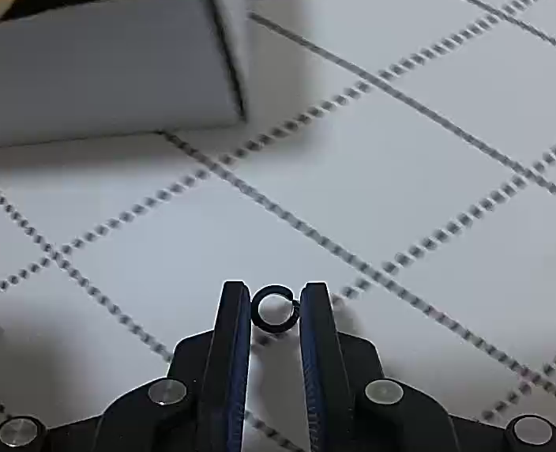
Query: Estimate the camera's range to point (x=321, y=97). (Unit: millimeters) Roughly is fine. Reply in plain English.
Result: Somewhere near 164 millimetres.
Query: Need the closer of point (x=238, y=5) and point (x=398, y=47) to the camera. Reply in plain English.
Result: point (x=238, y=5)
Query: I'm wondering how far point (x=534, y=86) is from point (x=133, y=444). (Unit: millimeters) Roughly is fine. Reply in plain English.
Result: I'd say 171 millimetres.
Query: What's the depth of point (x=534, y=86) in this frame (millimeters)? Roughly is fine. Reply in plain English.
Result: Point (x=534, y=86) sits about 158 millimetres away.
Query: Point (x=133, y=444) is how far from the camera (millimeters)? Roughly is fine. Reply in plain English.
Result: That's 65 millimetres.
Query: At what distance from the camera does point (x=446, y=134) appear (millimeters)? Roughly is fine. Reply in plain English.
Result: Its depth is about 157 millimetres.
